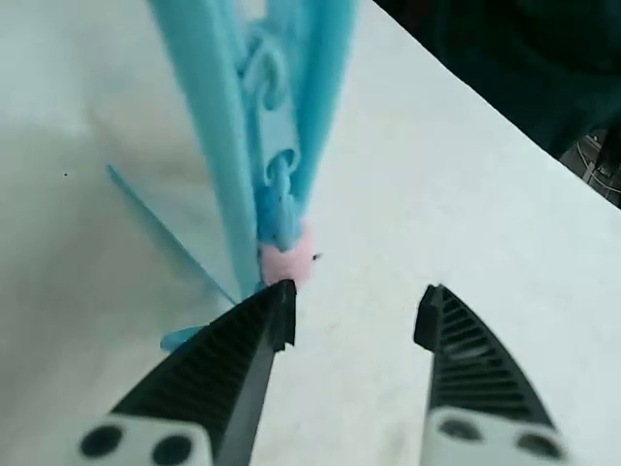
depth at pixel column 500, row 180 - 33.8 centimeters
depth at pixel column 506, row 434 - 7.6 centimeters
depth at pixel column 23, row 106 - 24.5 centimeters
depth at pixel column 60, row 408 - 19.6 centimeters
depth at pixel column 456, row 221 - 30.9 centimeters
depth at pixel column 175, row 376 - 9.4 centimeters
